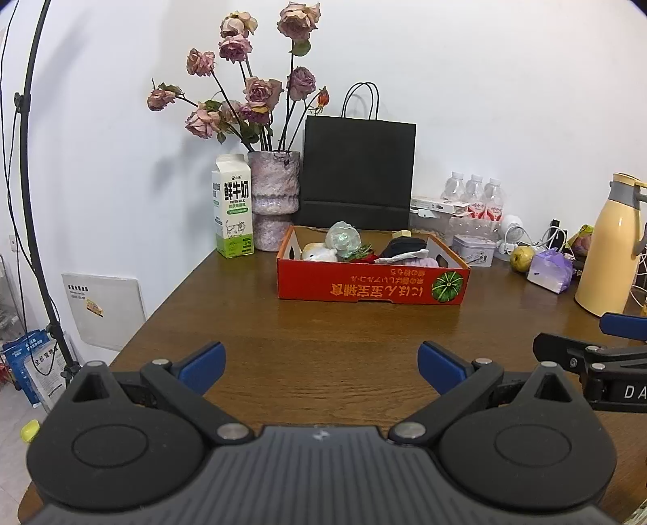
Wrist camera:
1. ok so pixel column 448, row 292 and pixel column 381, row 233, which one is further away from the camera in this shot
pixel column 381, row 233
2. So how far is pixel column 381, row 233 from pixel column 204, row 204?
49.5 centimetres
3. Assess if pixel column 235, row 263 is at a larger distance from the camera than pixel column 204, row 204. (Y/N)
N
